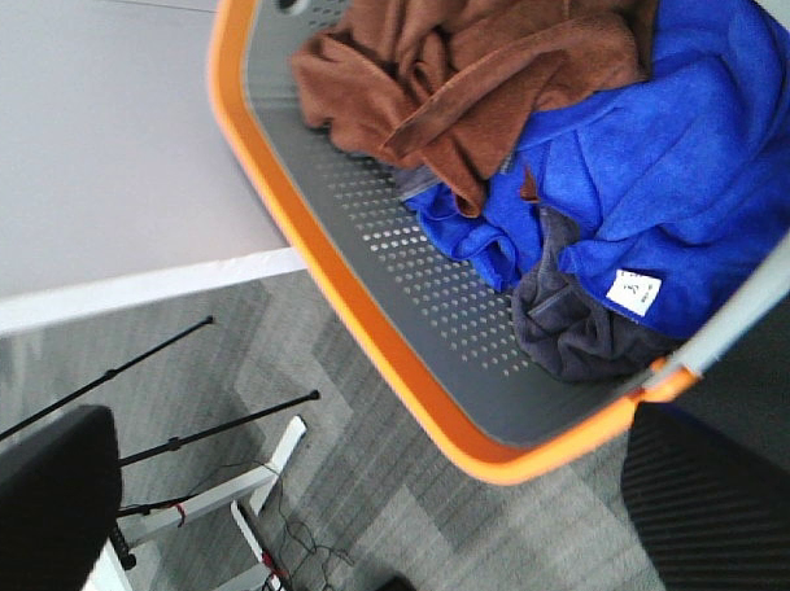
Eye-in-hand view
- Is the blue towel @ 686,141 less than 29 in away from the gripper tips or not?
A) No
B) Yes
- B
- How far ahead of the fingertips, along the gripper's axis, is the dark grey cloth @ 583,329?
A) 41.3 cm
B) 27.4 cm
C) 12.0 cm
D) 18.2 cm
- B
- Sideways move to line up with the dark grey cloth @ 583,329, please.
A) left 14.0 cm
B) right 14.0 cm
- B
